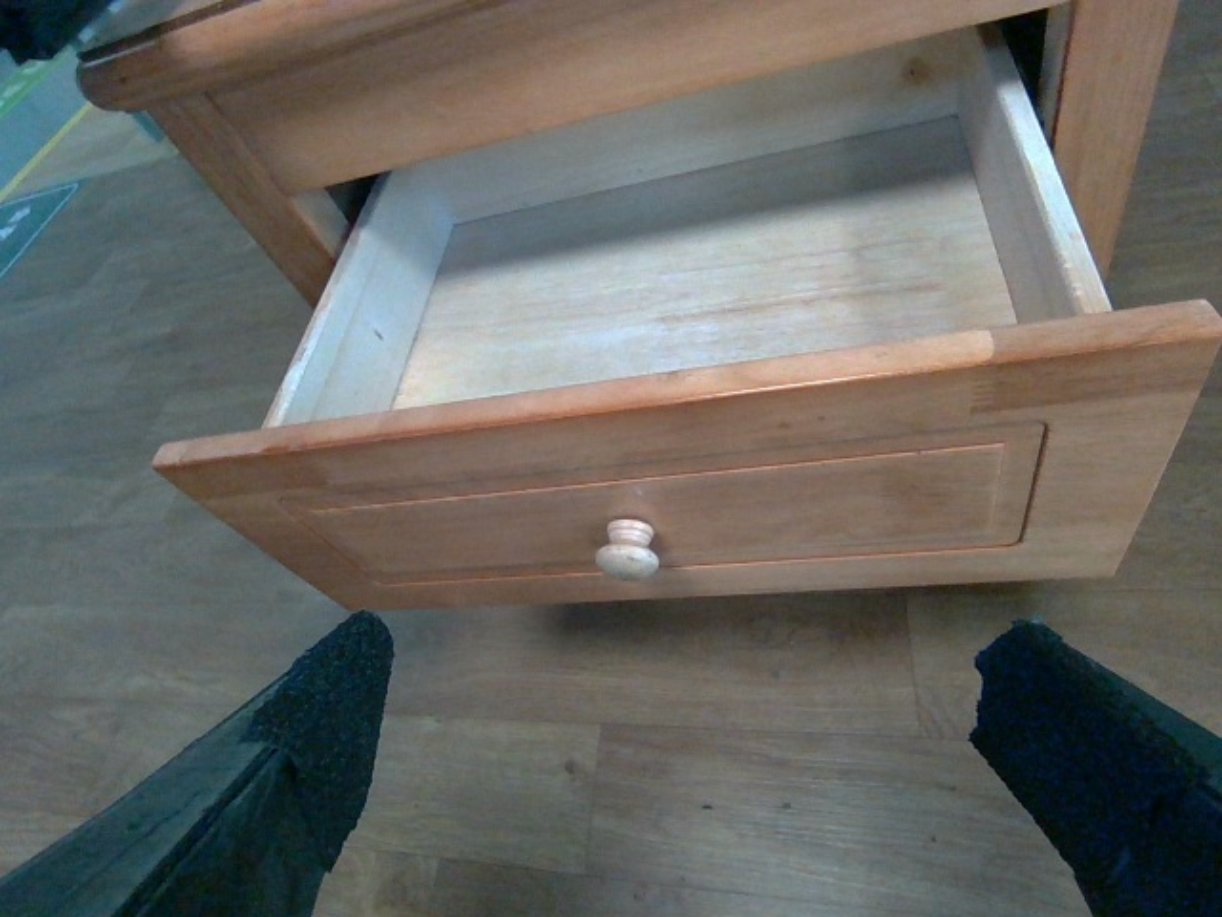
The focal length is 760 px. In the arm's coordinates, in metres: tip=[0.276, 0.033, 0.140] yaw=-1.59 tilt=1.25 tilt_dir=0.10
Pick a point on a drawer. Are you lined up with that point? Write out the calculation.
Drawer: pixel (787, 319)
Where the gripper would land if it went straight down: below the image
Offset right in the image ~ 0.025 m
Offset up in the image ~ 0.264 m
Image right, in the arm's axes = (cos(yaw), sin(yaw)) = (cos(-1.59), sin(-1.59)) = (-0.019, -1.000)
Image up, in the arm's axes = (-sin(yaw), cos(yaw)) = (1.000, -0.019)
Move = offset right * image right + offset up * image up = 0.025 * (-0.019, -1.000) + 0.264 * (1.000, -0.019) = (0.264, -0.030) m
New position = tip + move = (0.276, 0.033) + (0.264, -0.030) = (0.540, 0.003) m
Length of the move = sqrt(0.264**2 + (-0.030)**2) = 0.266 m
Lined up (within 0.02 m)? 0.266 >= 0.02, so no
